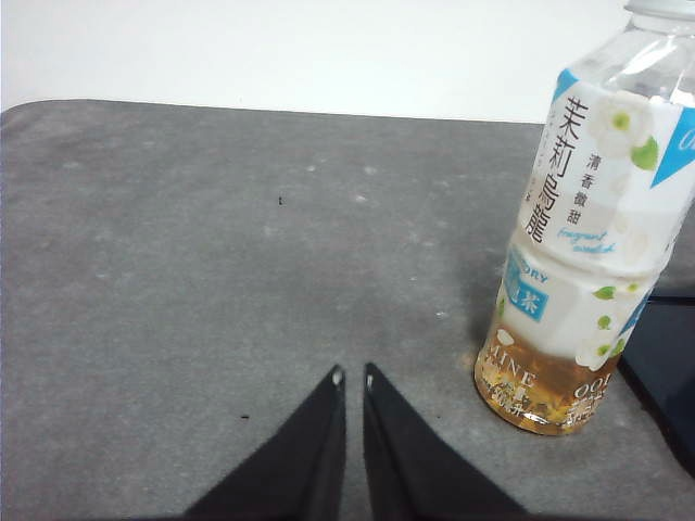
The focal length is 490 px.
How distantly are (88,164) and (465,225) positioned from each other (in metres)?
0.385

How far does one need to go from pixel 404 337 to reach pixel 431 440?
0.768 feet

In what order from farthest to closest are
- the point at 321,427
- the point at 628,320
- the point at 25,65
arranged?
the point at 25,65, the point at 628,320, the point at 321,427

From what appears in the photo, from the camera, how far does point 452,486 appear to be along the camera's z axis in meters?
0.071

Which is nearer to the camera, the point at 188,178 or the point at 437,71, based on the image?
the point at 188,178

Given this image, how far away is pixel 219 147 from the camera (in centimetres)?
57.2

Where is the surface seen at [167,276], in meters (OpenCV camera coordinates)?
(-0.135, 0.011, 0.356)

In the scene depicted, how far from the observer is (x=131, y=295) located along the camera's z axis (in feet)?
1.097

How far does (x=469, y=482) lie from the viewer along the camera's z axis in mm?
72

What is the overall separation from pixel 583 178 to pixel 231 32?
577mm

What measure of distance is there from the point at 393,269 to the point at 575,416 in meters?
0.171

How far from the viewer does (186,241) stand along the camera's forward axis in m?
0.396

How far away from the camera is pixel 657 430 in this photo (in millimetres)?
267

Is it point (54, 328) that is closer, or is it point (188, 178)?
point (54, 328)

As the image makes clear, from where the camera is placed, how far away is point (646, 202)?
0.591 feet

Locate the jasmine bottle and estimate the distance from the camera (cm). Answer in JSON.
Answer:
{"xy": [585, 234], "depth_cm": 19.7}

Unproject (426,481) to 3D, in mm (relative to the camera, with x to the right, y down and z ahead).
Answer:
(10, 32, 73)

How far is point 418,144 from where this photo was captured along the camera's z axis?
62.4cm
